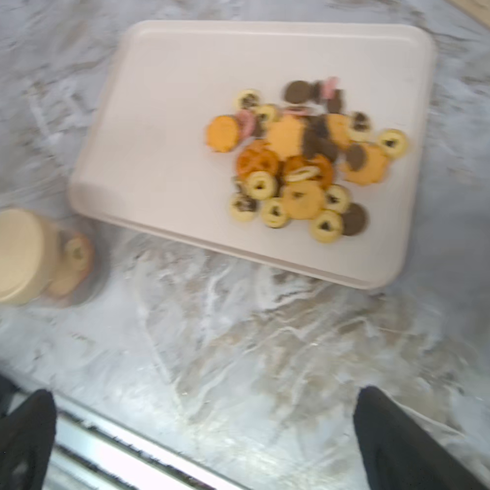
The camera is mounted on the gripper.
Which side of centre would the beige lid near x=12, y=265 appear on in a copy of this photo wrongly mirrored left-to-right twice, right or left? left
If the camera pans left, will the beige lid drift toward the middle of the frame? yes
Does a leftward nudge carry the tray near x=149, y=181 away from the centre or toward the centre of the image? away from the centre
